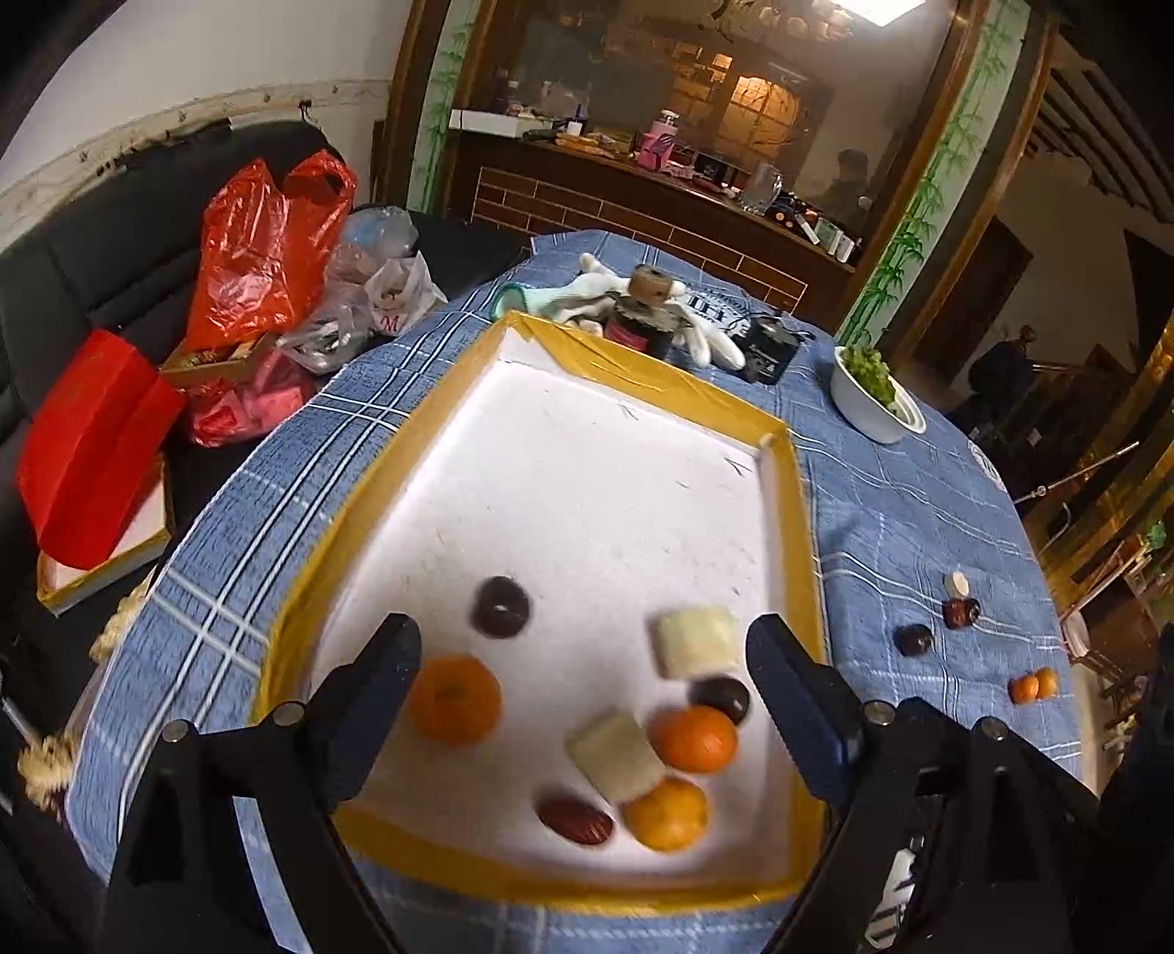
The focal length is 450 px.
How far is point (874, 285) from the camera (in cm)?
107.8
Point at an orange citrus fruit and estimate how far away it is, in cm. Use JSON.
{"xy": [454, 700], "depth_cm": 14.6}
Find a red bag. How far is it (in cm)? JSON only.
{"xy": [266, 243], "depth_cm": 49.7}
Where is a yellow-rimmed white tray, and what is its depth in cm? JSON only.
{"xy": [564, 461], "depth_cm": 28.2}
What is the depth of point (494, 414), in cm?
29.0
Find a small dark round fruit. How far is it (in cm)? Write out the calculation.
Pixel: (503, 604)
Edge pixels: (495, 638), (509, 579)
Apparent size = √((509 − 495)² + (638 − 579)²) = 61 px
Real size ≈ 2.7 cm
Depth = focal length × real size / apparent size = 450 × 2.7 / 61 = 19.9 cm
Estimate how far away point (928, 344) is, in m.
3.589
